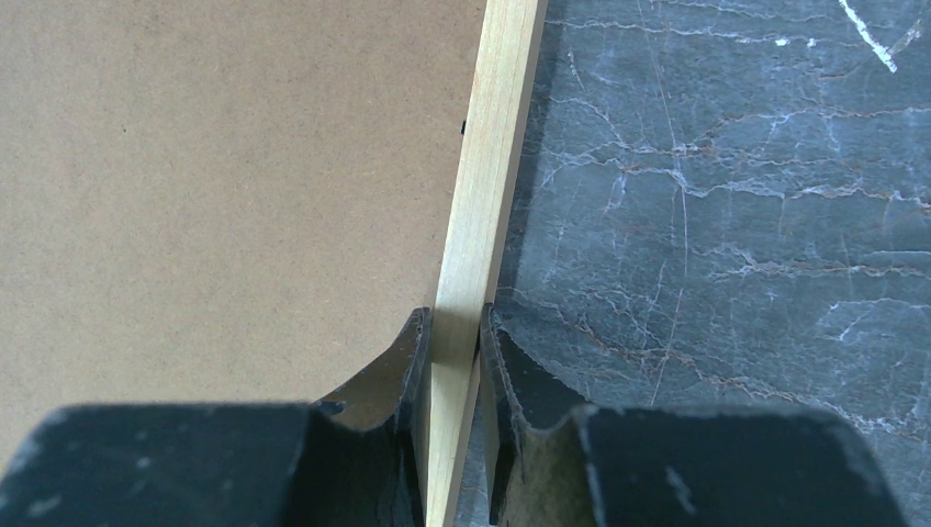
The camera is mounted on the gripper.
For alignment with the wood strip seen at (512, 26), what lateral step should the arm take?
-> 16 mm right
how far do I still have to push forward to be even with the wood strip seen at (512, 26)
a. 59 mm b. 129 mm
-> a
